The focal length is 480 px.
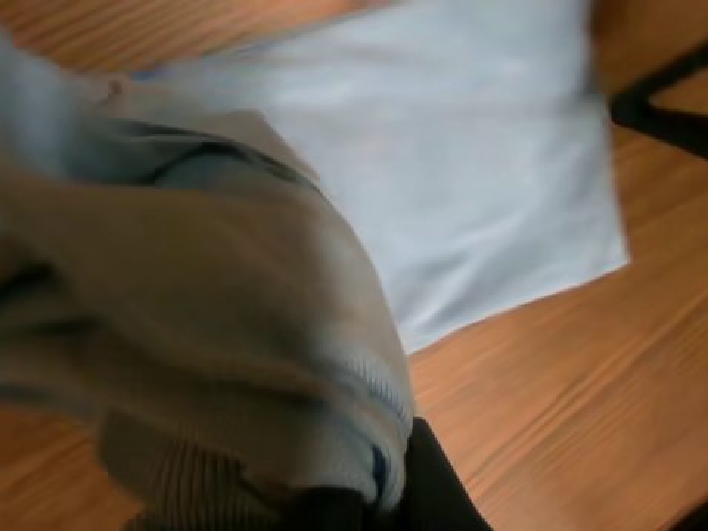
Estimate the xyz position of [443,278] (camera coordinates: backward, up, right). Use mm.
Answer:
(-277, -7, 52)

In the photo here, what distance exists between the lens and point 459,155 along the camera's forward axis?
0.26 meters

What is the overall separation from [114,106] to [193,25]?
50 millimetres

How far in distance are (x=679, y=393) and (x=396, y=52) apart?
1.091ft

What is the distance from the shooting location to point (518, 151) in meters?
0.27

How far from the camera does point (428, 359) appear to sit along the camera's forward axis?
0.29m

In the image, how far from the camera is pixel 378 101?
0.24 metres

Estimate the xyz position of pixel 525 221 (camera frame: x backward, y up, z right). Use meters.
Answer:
(-0.280, 0.026, 0.103)

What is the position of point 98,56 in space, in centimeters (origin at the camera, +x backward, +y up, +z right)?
(-21.1, 8.9, -10.8)

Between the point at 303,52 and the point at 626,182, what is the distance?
0.21 meters

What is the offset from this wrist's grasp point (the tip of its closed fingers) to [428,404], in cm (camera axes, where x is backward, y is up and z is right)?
(-20.4, -5.4, 4.1)

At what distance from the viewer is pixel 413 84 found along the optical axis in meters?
0.24

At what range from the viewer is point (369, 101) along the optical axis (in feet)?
0.79

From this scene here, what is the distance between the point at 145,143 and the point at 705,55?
23.6 cm

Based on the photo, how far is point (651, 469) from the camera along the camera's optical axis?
0.37 m

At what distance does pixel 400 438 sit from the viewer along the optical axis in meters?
0.08

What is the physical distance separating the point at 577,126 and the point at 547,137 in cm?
2.1

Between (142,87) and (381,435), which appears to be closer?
(381,435)

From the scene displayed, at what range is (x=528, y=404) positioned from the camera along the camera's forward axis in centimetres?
32.0

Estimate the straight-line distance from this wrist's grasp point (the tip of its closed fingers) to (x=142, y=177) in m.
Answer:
0.17

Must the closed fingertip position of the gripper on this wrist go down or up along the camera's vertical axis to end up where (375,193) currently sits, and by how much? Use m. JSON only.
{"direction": "up", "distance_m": 0.072}

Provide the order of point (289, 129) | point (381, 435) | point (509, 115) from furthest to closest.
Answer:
point (509, 115), point (289, 129), point (381, 435)

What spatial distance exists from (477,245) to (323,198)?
0.10m

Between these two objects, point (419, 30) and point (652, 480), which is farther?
point (652, 480)

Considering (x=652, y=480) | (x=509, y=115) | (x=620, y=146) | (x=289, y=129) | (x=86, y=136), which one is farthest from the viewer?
(x=652, y=480)

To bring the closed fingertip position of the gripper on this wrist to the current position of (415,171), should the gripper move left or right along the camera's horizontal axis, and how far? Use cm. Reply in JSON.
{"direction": "right", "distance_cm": 2.6}
